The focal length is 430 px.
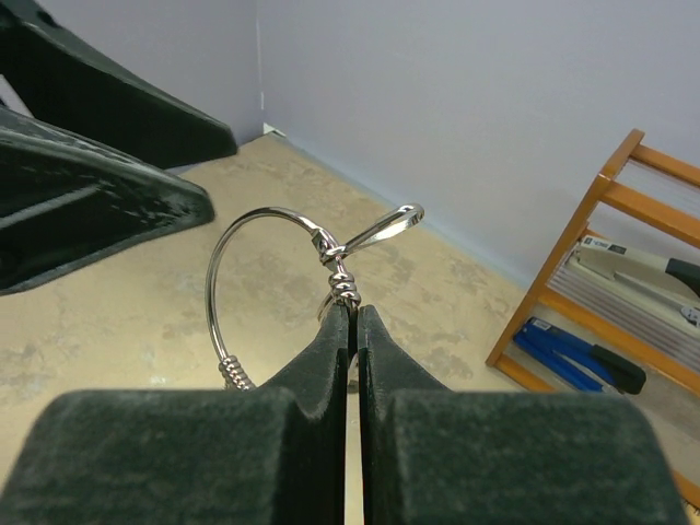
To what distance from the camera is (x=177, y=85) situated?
724 millimetres

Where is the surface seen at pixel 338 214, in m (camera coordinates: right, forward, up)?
(-0.032, 0.736, 0.091)

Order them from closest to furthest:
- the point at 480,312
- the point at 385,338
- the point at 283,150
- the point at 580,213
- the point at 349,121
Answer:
the point at 385,338 < the point at 580,213 < the point at 480,312 < the point at 349,121 < the point at 283,150

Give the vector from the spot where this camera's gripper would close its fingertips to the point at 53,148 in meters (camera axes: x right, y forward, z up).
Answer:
(-0.090, -0.023, 0.052)

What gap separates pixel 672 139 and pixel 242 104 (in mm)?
719

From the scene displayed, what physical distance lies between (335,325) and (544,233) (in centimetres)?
58.0

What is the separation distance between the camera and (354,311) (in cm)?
13.7

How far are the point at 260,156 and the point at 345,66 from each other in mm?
238

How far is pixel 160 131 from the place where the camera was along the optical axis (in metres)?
0.179

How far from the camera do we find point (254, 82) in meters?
0.848

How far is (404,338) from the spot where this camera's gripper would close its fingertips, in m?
0.440

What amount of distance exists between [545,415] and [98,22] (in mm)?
751

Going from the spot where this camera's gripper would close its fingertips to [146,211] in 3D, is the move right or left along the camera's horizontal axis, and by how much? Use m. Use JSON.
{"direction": "left", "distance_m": 0.071}

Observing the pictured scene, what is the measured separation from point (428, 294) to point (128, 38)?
0.580 m

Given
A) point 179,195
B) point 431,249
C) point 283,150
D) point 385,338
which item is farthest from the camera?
point 283,150

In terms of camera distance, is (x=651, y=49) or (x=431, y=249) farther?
(x=431, y=249)

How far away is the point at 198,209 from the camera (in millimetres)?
149

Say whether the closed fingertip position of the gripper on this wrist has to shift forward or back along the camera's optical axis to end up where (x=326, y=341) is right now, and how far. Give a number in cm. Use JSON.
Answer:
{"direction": "back", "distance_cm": 4.3}

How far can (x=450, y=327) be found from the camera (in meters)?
0.598

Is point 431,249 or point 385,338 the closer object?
point 385,338

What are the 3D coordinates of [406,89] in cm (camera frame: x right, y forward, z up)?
(7.5, 65.4, 27.4)

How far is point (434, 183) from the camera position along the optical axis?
711 millimetres

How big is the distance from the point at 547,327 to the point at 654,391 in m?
0.164

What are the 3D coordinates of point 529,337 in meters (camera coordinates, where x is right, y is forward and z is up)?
(0.226, 0.561, -0.091)

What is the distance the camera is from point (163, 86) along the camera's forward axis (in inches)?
27.78

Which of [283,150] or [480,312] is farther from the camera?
[283,150]

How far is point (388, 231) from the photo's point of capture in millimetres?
142
